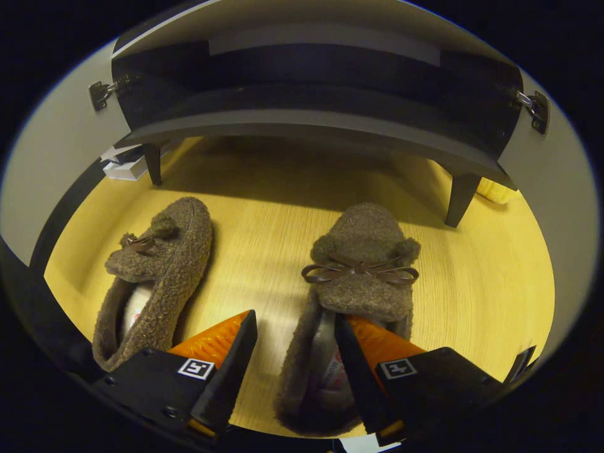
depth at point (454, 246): 206 mm
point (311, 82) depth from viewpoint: 270 mm
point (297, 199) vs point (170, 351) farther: point (297, 199)
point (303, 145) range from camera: 337 mm
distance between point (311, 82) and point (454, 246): 369 mm
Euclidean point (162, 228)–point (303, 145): 287 mm
